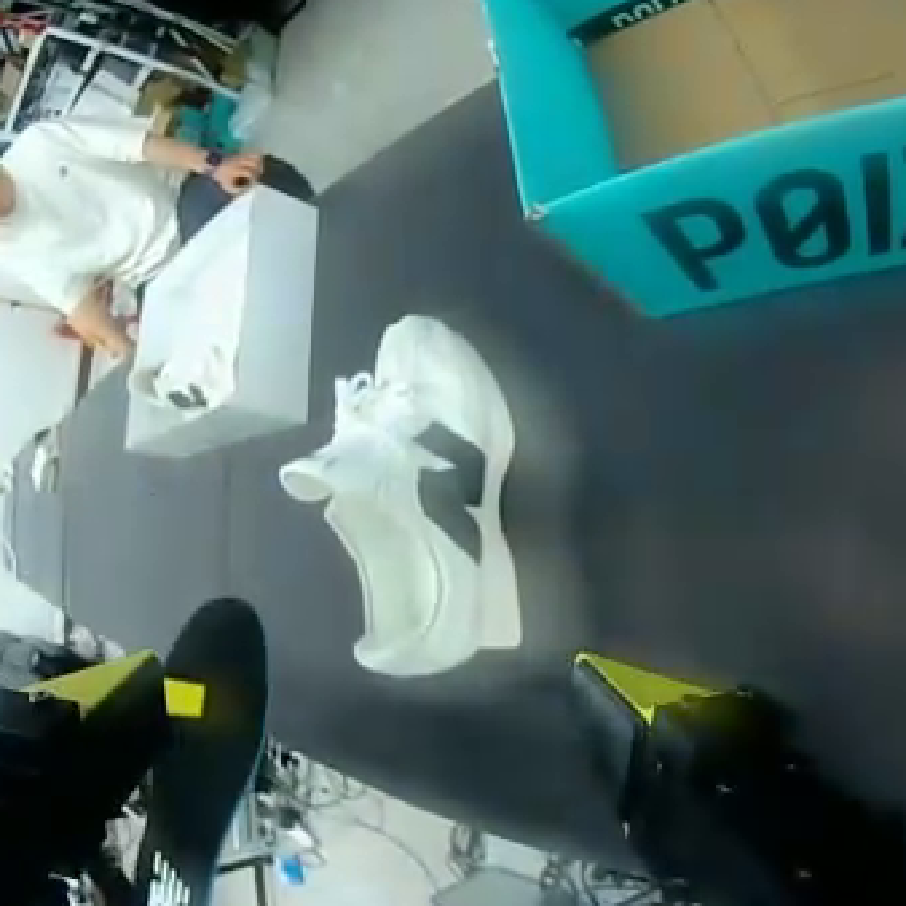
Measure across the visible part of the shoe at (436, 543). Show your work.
True span ≈ 23.0 cm
Opposite edges: (364, 374), (482, 651)
Apparent span = √((482 - 364)² + (651 - 374)²) = 301 px
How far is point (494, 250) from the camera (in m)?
0.466
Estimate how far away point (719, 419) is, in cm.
31.2
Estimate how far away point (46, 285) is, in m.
1.346
